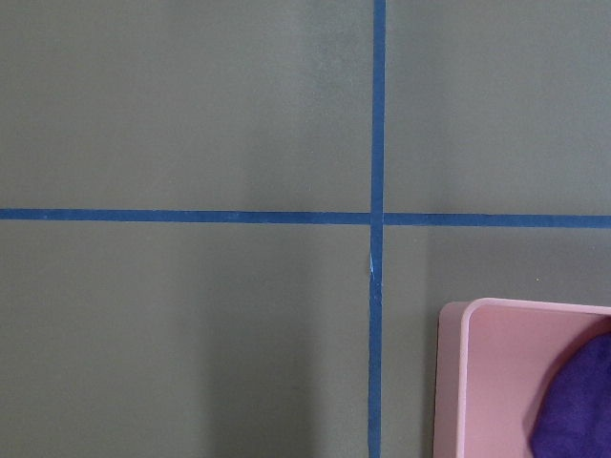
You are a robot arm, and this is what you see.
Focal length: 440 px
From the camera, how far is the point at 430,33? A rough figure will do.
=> The camera is 15 in from the point at 430,33.
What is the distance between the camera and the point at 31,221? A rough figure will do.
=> I'd estimate 15 in.
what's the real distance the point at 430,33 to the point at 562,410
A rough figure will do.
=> roughly 12 in
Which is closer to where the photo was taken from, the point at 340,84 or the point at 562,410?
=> The nearer one is the point at 562,410.
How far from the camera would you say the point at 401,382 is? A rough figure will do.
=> Roughly 14 in from the viewpoint.
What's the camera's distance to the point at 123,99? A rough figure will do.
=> Looks like 15 in.
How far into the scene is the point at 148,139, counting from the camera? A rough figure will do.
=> It's about 15 in away.
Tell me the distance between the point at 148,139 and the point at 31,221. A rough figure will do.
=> Roughly 5 in.
